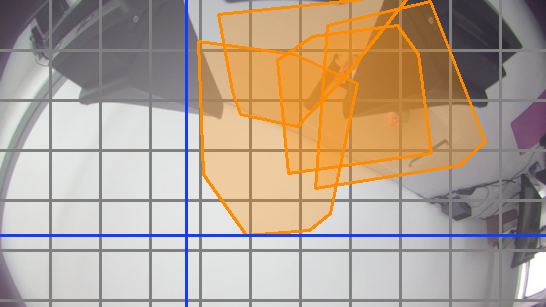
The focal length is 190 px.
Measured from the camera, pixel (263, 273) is 458 mm away.
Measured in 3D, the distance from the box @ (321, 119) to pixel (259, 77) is 253 mm.
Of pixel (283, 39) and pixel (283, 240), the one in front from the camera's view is pixel (283, 39).
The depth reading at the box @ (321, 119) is 371 mm.
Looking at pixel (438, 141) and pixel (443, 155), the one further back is pixel (443, 155).
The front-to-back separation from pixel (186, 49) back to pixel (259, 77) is 438 mm.
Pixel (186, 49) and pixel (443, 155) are 758 mm apart.
